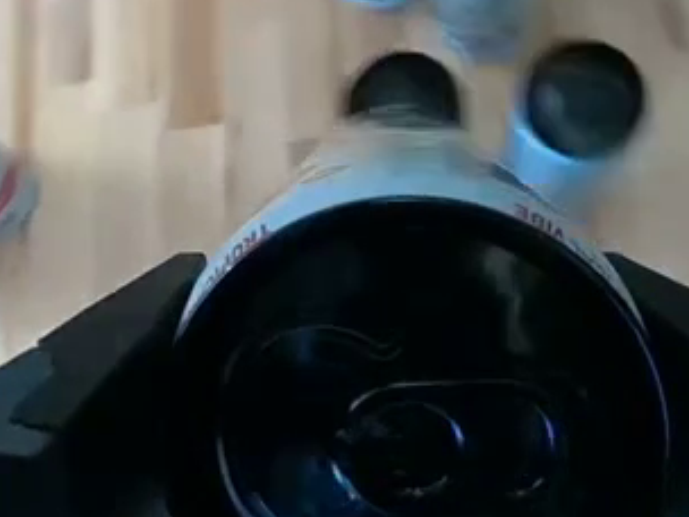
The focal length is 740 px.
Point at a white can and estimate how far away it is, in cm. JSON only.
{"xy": [576, 112], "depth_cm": 30.8}
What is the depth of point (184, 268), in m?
0.098
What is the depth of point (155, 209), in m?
0.483
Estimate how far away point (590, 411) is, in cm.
7.7
